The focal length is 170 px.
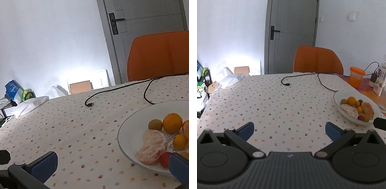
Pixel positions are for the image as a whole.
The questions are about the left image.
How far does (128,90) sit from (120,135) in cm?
31.9

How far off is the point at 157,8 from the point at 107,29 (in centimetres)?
56.8

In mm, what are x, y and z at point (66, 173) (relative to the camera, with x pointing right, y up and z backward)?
(-51, -136, -280)

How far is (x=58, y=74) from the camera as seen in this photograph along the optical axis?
195.0 centimetres

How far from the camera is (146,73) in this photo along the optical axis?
30.60 inches

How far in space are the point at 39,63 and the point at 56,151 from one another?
5.720ft

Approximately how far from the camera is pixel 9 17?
1.765 metres

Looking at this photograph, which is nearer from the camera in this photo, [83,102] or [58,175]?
[58,175]

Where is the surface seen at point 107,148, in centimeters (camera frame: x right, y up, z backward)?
(2.3, -10.2, -32.1)

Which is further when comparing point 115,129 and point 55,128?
point 55,128

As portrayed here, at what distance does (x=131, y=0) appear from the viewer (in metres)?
1.558

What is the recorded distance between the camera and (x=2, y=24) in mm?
1804

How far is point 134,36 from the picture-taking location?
5.518 feet

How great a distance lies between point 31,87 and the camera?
80.75 inches

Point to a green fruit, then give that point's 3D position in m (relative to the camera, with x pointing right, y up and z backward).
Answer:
(155, 124), at (0.114, -0.055, -0.308)

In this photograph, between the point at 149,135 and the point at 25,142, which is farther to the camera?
the point at 25,142

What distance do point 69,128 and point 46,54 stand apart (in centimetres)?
162.4

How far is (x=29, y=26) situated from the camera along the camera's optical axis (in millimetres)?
1786
